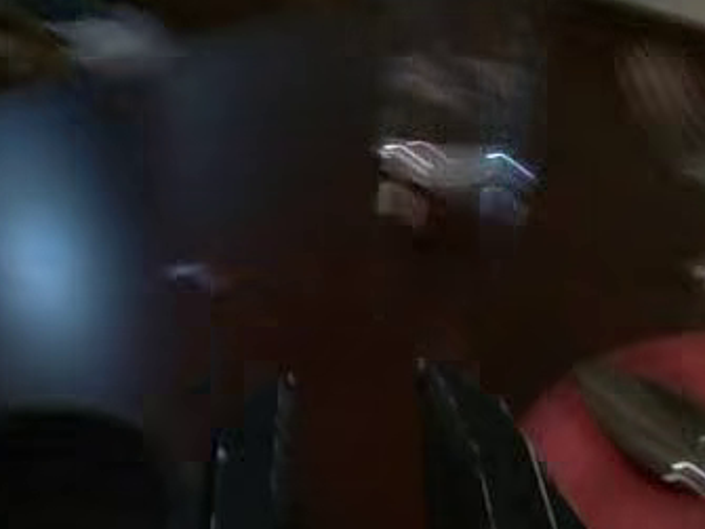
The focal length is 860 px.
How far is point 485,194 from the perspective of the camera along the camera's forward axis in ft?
1.571

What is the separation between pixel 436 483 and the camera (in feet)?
0.312

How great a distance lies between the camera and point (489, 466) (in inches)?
3.39

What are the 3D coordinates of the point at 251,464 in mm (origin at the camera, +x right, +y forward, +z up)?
(-10, 85, -20)

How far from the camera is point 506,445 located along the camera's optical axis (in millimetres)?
89

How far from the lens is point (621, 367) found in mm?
350

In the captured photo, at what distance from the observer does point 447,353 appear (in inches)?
14.49

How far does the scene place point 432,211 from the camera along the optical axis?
1.575ft

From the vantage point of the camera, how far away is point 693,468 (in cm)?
30.3

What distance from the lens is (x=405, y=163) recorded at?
1.631 ft

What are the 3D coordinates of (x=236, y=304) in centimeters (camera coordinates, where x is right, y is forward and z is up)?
(-5.6, 41.2, -1.9)

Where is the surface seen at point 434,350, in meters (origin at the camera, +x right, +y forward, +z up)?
(0.035, 0.370, -0.037)
